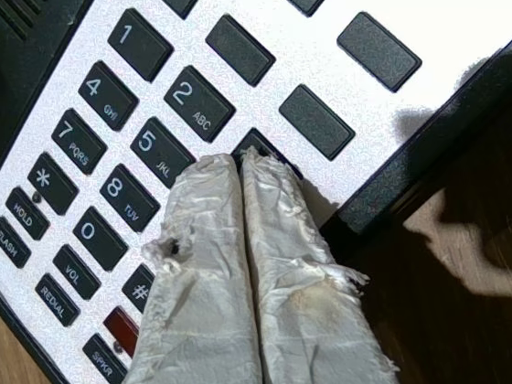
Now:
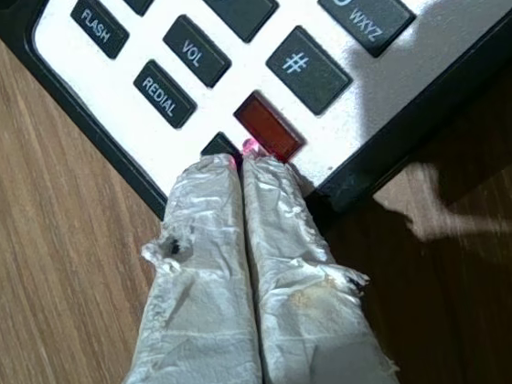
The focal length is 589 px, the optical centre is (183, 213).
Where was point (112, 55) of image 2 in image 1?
[20, 265]
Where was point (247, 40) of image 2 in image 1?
[110, 268]
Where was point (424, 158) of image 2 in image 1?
hidden
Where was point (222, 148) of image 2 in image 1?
[98, 346]
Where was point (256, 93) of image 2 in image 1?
[119, 307]
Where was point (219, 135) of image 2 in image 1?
[96, 336]
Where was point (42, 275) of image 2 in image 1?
out of view
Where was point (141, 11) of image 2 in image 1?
[37, 237]
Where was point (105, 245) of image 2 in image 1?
out of view
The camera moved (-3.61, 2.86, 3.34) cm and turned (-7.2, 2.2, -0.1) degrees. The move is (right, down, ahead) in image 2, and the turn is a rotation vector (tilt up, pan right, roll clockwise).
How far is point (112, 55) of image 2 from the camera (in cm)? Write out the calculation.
In image 1: (20, 265)
Lens distortion: small
Without the rotation = (20, 265) rotated by (7.2, -2.2, 0.1) degrees = (-4, 191)
Disparity in y = 191 − 55 = 136 px
Pixels from centre = 191 − 213 = -22 px
Depth = (focal length × move down − pixels from centre × move ahead) / disparity = (589 × 2.86 − (-22) × 3.34) / 136 = (1684.54 − (-73.48)) / 136 = 1758.02 / 136 = 12.9 cm
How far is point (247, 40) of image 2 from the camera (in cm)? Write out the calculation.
In image 1: (110, 268)
Lens distortion: small
Without the rotation = (110, 268) rotated by (7.2, -2.2, 0.1) degrees = (87, 194)
Disparity in x = 87 − 247 = -160 px
Pixels from centre = 87 − 183 = -96 px
Depth = (focal length × move right − pixels from centre × move ahead) / disparity = (589 × (-3.61) − (-96) × 3.34) / (-160) = (-2126.29 − (-320.64)) / (-160) = -1805.65 / (-160) = 11.3 cm
